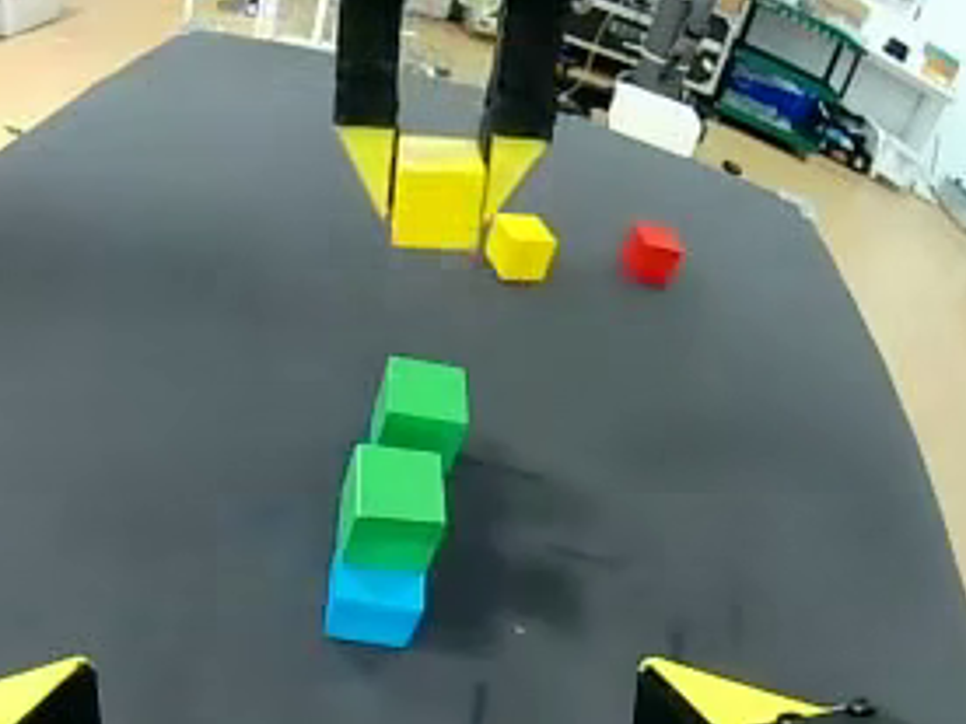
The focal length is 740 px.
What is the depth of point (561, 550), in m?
0.31
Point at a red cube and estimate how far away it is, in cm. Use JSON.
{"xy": [656, 253], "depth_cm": 46.7}
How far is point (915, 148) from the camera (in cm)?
343.1
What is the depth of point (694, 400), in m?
0.40
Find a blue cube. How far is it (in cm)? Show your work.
Location: (376, 610)
Edges: (326, 599), (420, 612)
Apparent size = √((420 − 326)² + (612 − 599)²) = 95 px
True size ≈ 3.2 cm
Distance from the camera = focal length × true size ÷ apparent size = 740 × 3.2 ÷ 95 = 24.9 cm
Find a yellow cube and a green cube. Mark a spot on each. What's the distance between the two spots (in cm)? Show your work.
Yellow cube: pixel (435, 173), depth ≈ 23.9 cm
Green cube: pixel (397, 491), depth ≈ 23.7 cm
Gap in the image plane ≈ 10.6 cm
Depth gap = 23.9 − 23.7 = 0.2 cm
Straight-line distance = √(gap in the image plane² + depth gap²) = √(10.6² + 0.2²) = 10.6 cm
